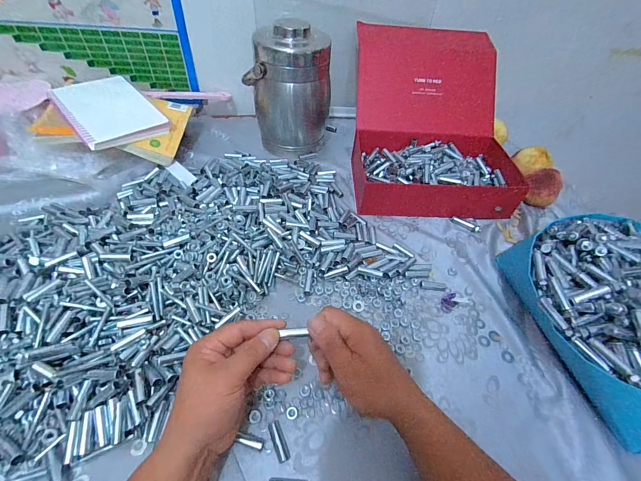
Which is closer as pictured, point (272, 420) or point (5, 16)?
point (272, 420)

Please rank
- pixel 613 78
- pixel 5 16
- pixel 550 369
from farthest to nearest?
pixel 613 78
pixel 5 16
pixel 550 369

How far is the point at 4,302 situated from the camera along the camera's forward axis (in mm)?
375

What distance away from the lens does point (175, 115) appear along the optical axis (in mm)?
629

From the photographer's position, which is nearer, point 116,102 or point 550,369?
point 550,369

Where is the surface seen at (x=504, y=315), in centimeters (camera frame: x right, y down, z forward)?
(27.3, 11.2, 44.2)

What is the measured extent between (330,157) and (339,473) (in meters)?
0.569

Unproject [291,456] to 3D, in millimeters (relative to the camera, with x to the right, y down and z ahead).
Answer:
(-31, 230, 317)

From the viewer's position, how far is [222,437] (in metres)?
0.264

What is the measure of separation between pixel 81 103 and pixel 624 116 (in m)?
1.253

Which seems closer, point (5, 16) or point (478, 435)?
point (478, 435)

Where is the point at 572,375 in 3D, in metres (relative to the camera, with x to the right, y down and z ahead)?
(0.321, 0.172, 0.378)

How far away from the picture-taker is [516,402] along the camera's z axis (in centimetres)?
37.1

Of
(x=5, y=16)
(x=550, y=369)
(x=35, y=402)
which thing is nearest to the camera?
(x=35, y=402)

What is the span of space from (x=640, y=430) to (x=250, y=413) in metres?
0.436

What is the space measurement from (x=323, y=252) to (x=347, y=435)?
248mm

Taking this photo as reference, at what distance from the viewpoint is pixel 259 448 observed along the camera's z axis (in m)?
0.318

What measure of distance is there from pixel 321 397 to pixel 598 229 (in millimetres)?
464

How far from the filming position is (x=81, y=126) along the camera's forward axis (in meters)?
0.543

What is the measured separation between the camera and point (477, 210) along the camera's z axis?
564 millimetres

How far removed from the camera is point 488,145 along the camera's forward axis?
61.3 cm

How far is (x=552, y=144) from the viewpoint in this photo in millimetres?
1004

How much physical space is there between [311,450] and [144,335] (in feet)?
0.775
